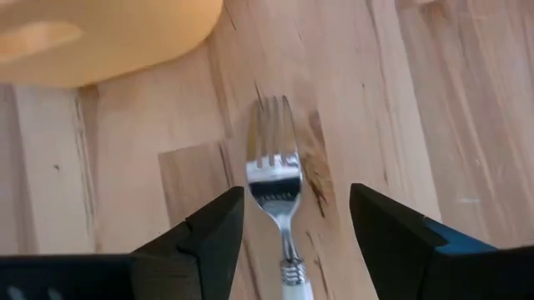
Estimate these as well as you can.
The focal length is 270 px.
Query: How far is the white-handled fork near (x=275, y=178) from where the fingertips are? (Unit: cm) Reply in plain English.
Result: About 1.2 cm from the white-handled fork near (x=275, y=178).
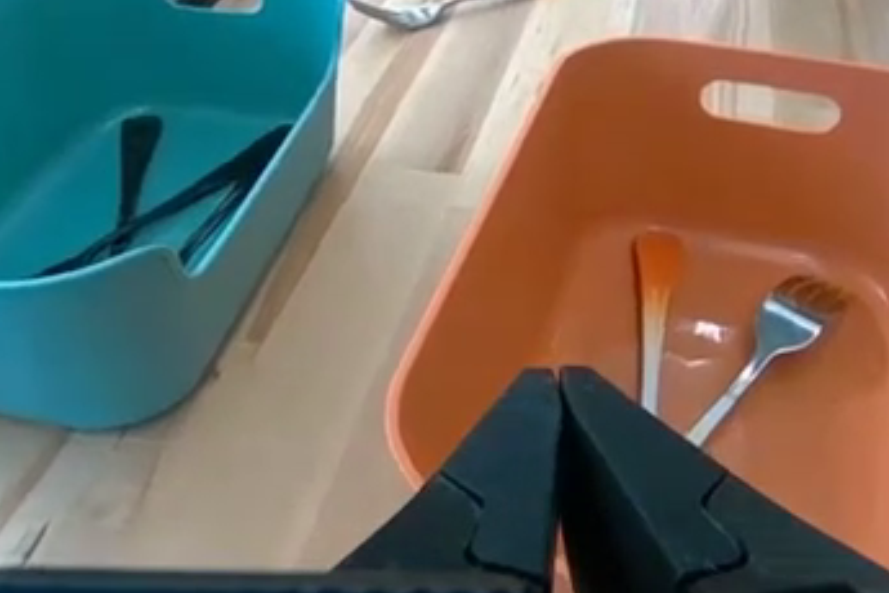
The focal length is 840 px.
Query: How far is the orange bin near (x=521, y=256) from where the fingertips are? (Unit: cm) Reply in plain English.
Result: About 15.2 cm from the orange bin.
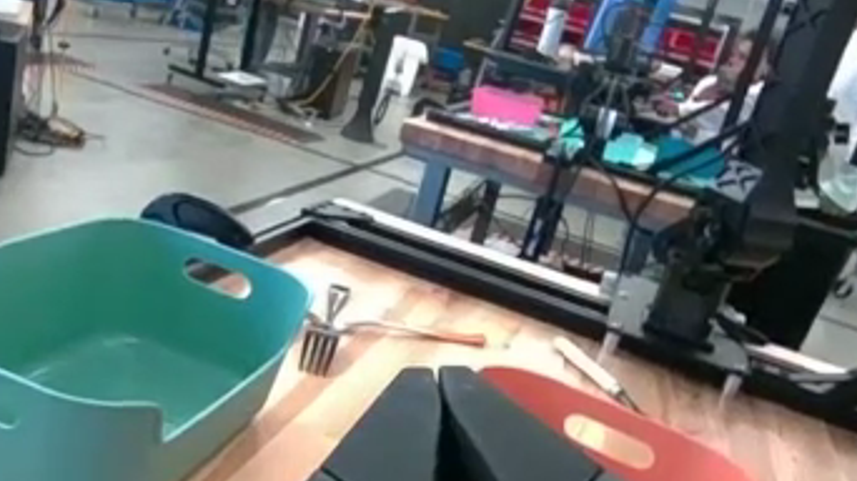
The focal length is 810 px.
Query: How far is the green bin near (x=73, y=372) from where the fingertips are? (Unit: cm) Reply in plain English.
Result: About 40.4 cm from the green bin.
